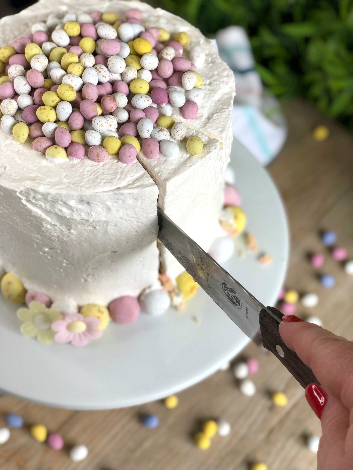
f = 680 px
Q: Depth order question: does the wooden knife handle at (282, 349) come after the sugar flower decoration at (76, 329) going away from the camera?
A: no
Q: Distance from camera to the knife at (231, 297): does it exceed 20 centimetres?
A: yes
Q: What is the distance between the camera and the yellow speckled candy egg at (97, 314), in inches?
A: Somewhere near 22.8 inches.
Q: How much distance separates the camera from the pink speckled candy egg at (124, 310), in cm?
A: Approximately 58.3 centimetres.
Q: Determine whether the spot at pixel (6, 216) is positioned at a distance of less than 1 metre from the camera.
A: yes
